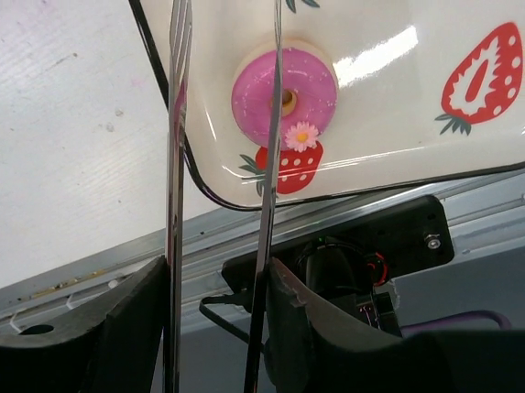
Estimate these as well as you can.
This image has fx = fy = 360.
Input: Which vertical edge of the picture, left or right, is nearest to the tray at [428, 105]?
Output: right
Input: Which half of the photo could you skip when looking for the part of the tray at [428, 105], left or right?
Output: left
Input: From the camera's view, does the round pink-iced doughnut at [308, 78] add to the count of things on the gripper's right side?
Output: yes
